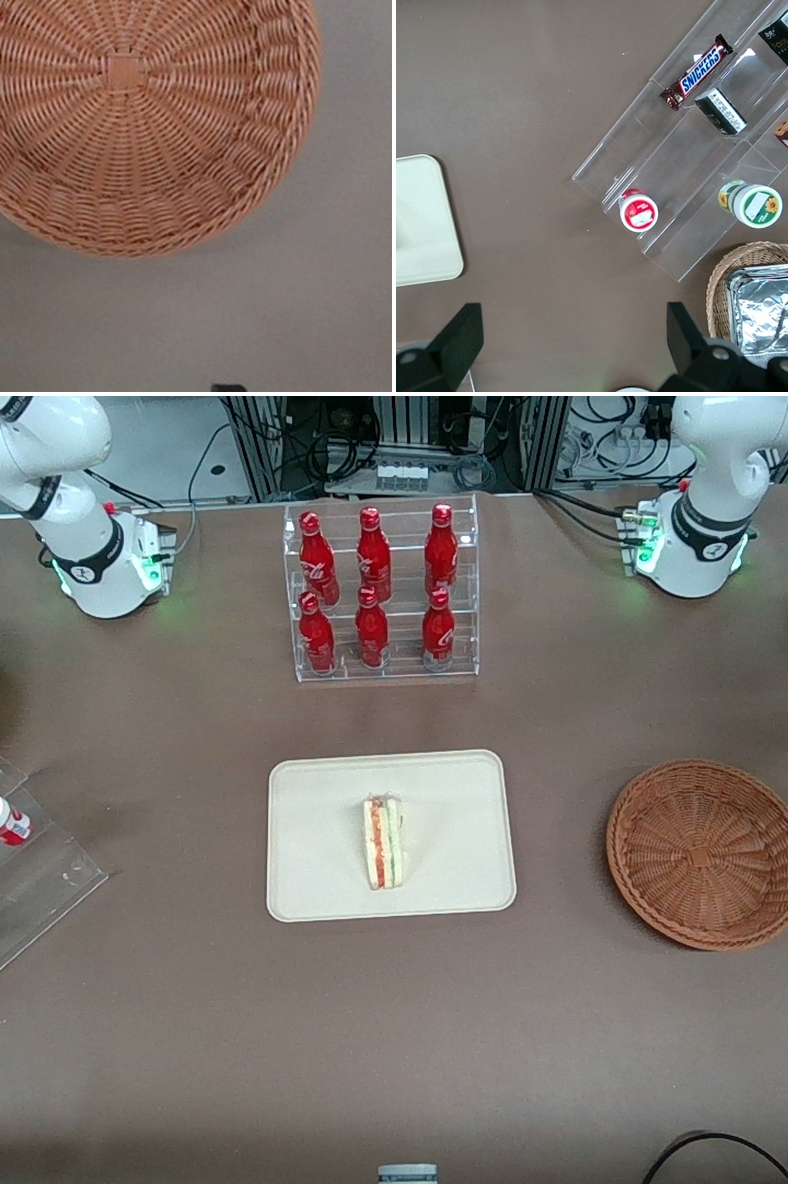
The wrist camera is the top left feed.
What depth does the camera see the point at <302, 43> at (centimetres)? 53.4 cm, roughly.
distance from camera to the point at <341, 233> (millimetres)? The point at <341, 233> sits about 647 mm away.
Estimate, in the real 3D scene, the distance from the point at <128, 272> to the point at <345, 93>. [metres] approx 0.242 m
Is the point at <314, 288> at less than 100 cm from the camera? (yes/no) Yes
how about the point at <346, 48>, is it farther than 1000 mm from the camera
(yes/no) No
